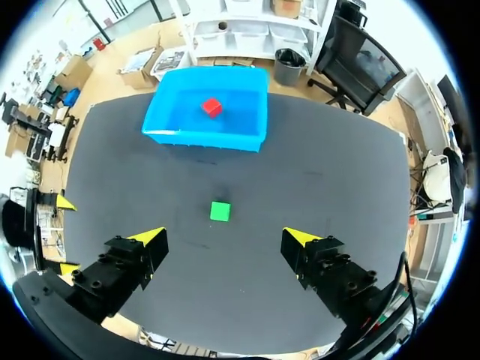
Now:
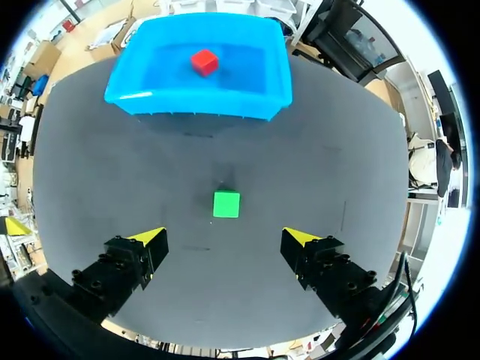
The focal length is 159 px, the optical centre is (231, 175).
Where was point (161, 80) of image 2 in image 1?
[182, 120]
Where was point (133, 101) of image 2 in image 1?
[161, 135]
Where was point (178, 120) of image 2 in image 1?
[193, 151]
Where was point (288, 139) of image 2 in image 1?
[272, 165]
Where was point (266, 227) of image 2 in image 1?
[252, 233]
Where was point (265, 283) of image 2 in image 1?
[251, 283]
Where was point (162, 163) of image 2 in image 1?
[179, 180]
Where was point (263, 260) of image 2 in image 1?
[249, 261]
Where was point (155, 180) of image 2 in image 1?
[173, 191]
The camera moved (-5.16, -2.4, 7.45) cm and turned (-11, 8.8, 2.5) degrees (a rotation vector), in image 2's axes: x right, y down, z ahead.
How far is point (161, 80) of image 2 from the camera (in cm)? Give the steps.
Same point in image 1: (182, 120)
Lens distortion: too large to triangulate
Estimated depth: about 20.3 cm
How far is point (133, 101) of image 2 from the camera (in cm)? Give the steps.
Same point in image 1: (161, 135)
Lens distortion: too large to triangulate
Estimated depth: about 14.7 cm
